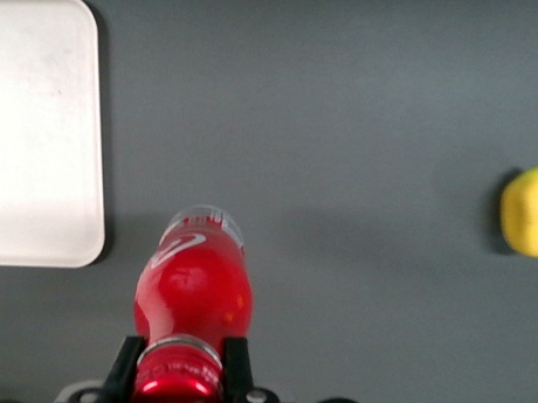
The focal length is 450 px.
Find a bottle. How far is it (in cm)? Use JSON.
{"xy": [194, 298], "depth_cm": 16.5}
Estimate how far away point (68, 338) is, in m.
0.49
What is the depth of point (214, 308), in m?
0.17
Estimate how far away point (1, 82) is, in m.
0.43
